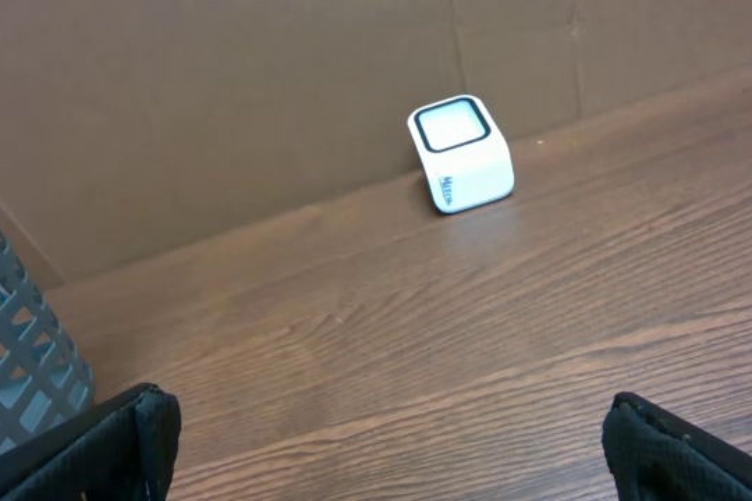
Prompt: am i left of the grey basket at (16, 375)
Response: No.

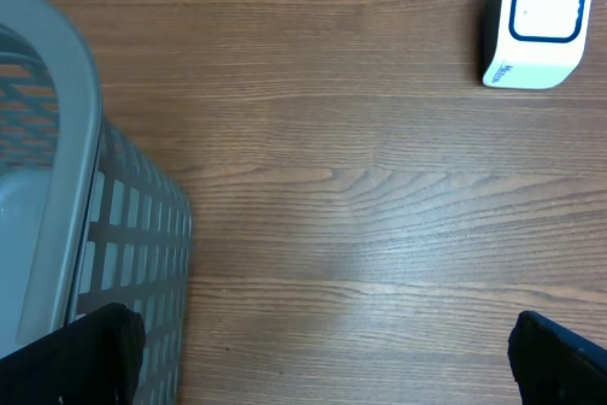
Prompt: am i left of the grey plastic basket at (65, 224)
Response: No.

